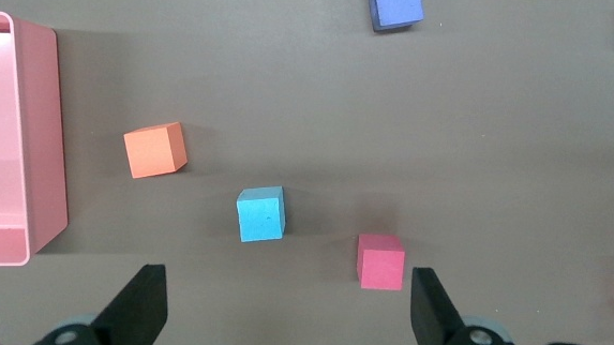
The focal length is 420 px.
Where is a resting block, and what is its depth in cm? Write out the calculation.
Position in the image: (379, 251)
Edges: (379, 288), (382, 234)
Apparent span = √((382 − 379)² + (288 − 234)²) = 54 px
Physical span ≈ 7.6 cm
Depth = focal length × physical span / apparent span = 420 × 7.6 / 54 = 59.1 cm
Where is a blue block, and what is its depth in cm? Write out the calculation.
Position in the image: (260, 205)
Edges: (238, 216), (283, 211)
Apparent span = √((283 − 238)² + (216 − 211)²) = 45 px
Physical span ≈ 6.3 cm
Depth = focal length × physical span / apparent span = 420 × 6.3 / 45 = 58.8 cm
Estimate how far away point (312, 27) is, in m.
0.605
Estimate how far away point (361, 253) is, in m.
0.604
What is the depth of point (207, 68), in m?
0.609
